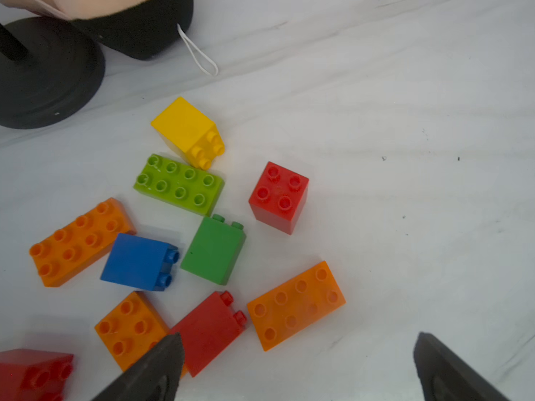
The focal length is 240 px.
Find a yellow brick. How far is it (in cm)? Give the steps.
Position in the image: (188, 130)
Opposite edges: (175, 150), (207, 117)
Size in the image = √((207 − 175)² + (150 − 117)²) = 46 px
Actual size ≈ 3.4 cm
Distance = focal length × actual size / size in the image = 240 × 3.4 / 46 = 17.7 cm
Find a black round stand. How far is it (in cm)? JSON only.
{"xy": [31, 71], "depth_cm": 21.0}
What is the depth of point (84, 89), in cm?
21.7
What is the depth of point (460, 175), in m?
0.214
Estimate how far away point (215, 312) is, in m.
0.161
